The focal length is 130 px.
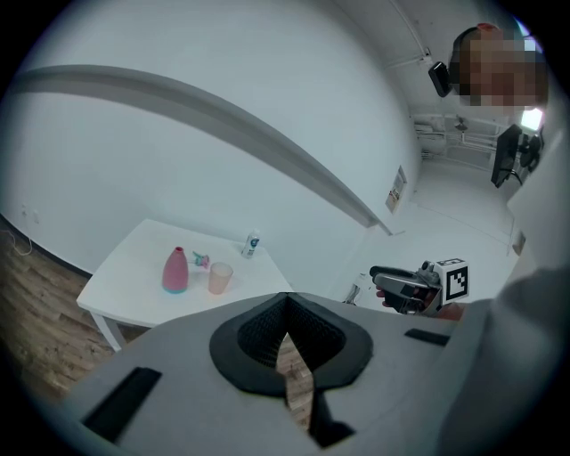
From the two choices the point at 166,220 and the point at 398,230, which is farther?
the point at 398,230

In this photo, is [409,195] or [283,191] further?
[409,195]

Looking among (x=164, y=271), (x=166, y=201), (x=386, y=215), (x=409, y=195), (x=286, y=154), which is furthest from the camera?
(x=409, y=195)

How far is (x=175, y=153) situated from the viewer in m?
0.565

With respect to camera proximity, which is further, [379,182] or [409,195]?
[409,195]

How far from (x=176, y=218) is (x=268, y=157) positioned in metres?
0.696

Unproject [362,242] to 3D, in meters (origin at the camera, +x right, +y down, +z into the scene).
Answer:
(1.063, 0.204, 1.715)

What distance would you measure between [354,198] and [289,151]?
2.514 ft

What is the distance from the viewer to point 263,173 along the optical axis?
33.13 inches

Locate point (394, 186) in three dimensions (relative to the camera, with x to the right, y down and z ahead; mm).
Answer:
(1415, -545, 1450)

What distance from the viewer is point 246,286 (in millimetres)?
541

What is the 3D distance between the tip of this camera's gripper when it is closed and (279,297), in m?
0.020

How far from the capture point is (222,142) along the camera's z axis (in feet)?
2.176

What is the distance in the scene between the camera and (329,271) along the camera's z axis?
160.0 cm

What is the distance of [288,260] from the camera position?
1213mm

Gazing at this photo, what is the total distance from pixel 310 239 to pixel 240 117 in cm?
108.0

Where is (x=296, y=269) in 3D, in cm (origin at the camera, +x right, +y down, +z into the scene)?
(9.9, 41.4, 130.7)

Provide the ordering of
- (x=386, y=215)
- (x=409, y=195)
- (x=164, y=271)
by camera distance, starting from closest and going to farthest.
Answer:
(x=164, y=271)
(x=386, y=215)
(x=409, y=195)

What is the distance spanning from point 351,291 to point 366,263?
57.9cm

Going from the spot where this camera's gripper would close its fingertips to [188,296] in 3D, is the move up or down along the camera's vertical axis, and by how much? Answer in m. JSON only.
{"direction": "down", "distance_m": 0.167}

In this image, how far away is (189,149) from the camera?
0.592m

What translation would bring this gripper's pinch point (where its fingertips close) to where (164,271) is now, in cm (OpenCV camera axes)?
(-37.9, 7.8, 20.7)

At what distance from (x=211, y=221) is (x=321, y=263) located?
1.191 m

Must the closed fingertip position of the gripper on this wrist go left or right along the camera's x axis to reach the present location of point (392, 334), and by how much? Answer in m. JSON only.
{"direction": "right", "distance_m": 0.041}

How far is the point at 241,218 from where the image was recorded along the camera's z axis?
2.906 ft

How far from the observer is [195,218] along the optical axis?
29.23 inches

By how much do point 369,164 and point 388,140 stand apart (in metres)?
0.486
